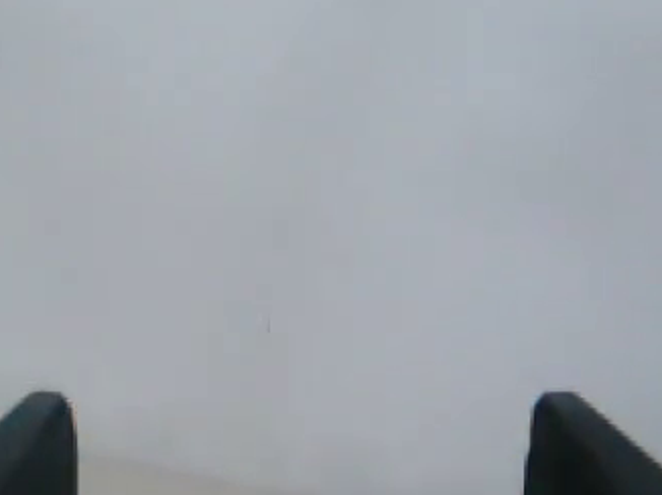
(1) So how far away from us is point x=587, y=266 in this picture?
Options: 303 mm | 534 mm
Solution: 534 mm
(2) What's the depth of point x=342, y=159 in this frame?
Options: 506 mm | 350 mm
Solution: 506 mm
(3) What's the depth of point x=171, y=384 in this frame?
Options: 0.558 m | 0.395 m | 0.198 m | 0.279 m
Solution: 0.558 m
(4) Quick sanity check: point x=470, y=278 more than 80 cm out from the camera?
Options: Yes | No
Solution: No
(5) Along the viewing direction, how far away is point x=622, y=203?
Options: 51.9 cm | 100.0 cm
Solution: 51.9 cm
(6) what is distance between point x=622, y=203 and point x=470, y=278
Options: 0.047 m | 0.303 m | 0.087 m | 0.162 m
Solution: 0.087 m
